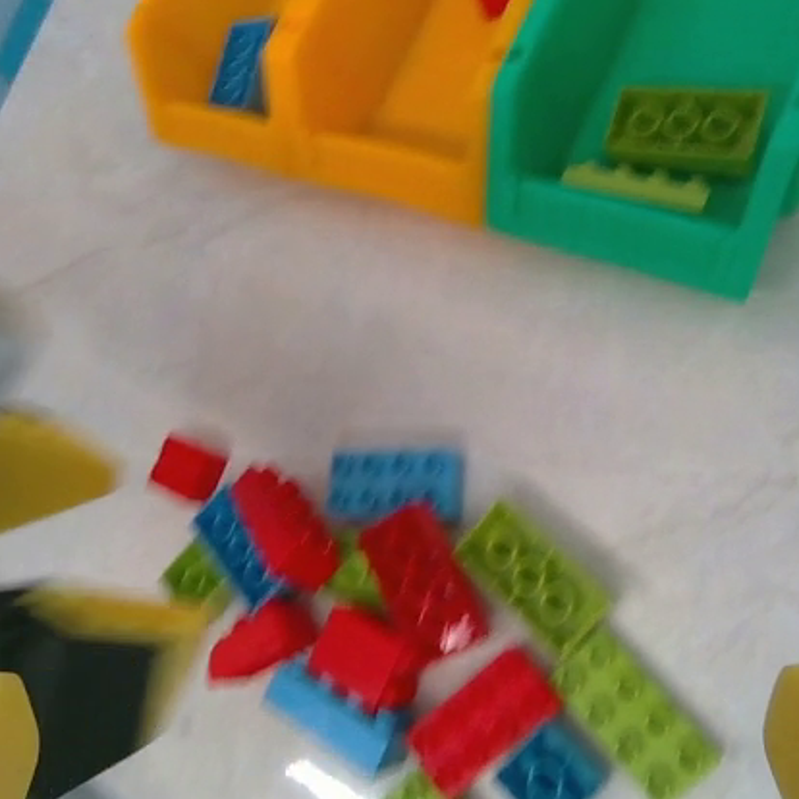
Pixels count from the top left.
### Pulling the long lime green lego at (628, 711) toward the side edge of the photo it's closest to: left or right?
Right

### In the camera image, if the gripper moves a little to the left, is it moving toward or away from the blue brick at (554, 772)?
Away from

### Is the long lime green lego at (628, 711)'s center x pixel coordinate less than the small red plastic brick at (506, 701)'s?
No

